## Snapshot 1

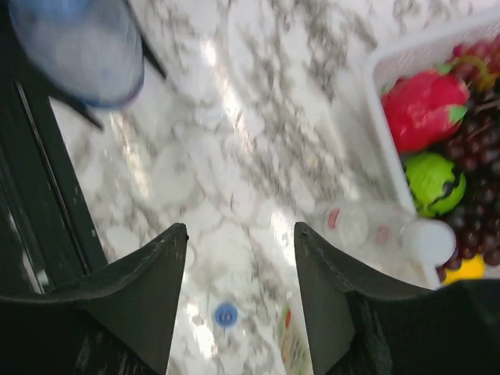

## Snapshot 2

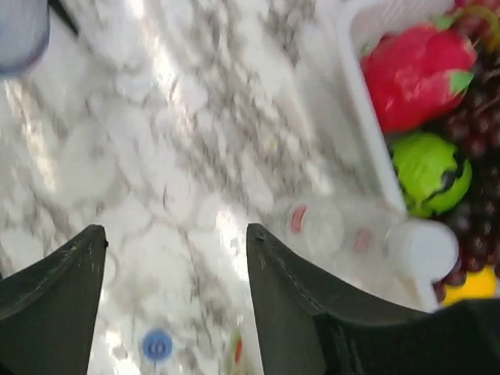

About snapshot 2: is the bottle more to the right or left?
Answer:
Right
